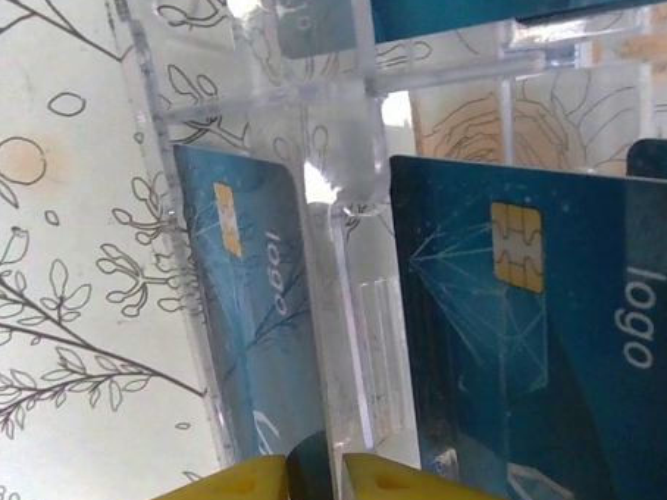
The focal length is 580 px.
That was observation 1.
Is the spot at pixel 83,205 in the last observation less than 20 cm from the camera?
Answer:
yes
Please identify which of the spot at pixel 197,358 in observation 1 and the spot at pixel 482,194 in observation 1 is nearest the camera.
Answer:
the spot at pixel 482,194 in observation 1
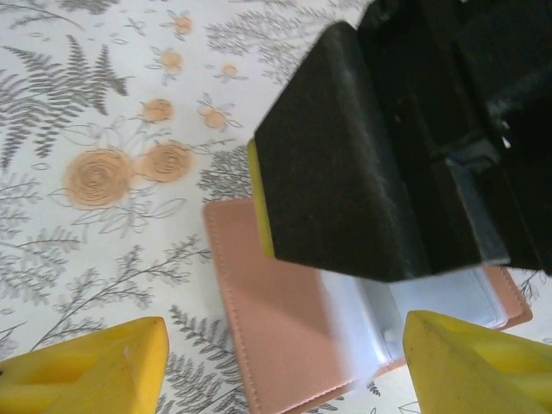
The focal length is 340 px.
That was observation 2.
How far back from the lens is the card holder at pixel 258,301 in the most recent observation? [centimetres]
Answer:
approx. 16.2 cm
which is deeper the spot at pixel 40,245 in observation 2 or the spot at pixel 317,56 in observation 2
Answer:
the spot at pixel 40,245 in observation 2
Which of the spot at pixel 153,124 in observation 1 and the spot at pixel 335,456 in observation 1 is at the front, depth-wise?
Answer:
the spot at pixel 335,456 in observation 1
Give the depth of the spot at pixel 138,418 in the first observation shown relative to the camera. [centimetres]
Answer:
approx. 12.3 cm
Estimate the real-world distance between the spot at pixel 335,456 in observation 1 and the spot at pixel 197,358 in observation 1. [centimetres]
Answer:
approx. 5.0 cm
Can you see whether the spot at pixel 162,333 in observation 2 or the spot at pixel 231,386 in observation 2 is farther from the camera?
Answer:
the spot at pixel 231,386 in observation 2
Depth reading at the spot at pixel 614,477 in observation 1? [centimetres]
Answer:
approx. 6.9 cm
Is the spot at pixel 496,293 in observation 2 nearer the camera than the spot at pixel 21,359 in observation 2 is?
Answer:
no
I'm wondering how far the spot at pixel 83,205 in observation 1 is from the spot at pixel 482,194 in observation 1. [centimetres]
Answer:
approx. 7.6 cm
